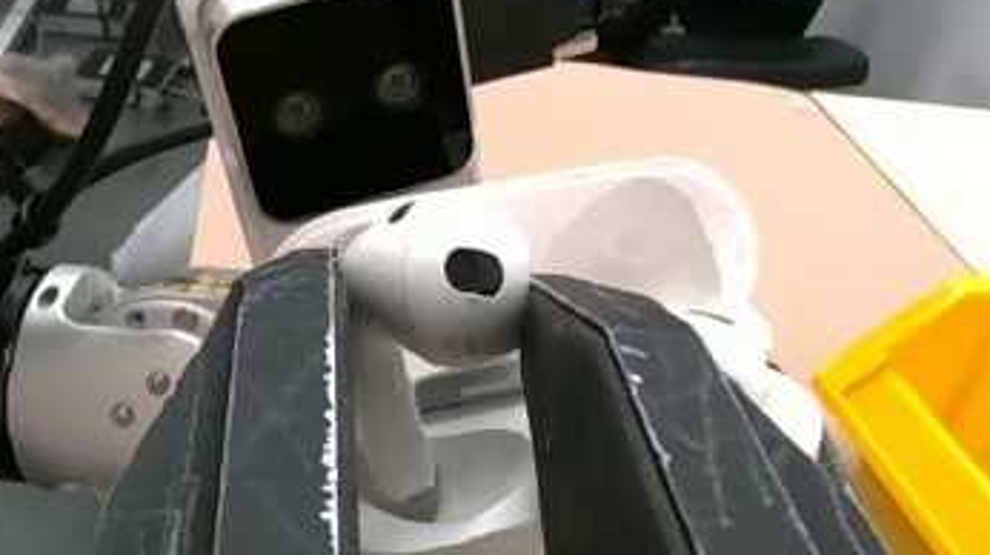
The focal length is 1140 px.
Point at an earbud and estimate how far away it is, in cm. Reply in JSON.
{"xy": [442, 278], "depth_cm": 9.6}
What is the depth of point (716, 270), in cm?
13.9
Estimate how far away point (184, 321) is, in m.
0.275
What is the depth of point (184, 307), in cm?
27.7
